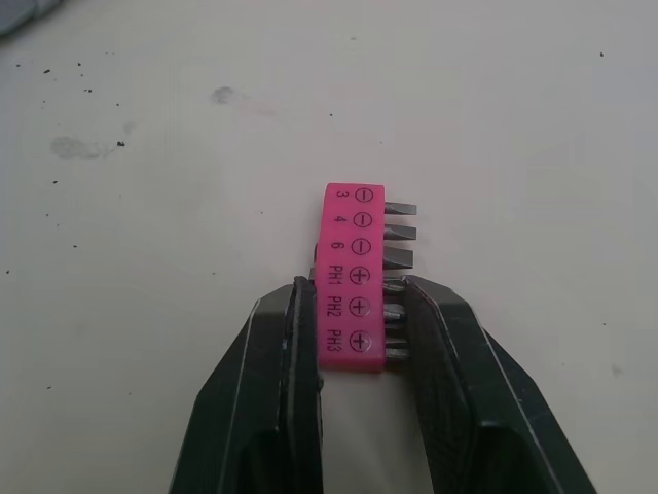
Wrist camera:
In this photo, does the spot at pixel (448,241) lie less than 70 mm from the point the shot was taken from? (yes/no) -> no
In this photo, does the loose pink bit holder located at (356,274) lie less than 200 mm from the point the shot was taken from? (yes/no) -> yes
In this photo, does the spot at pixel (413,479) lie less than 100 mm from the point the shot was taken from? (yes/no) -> yes
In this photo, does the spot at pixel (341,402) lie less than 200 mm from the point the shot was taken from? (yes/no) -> yes
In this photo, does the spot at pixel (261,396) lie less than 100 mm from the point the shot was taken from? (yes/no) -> yes
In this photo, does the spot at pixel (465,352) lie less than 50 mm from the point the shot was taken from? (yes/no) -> no
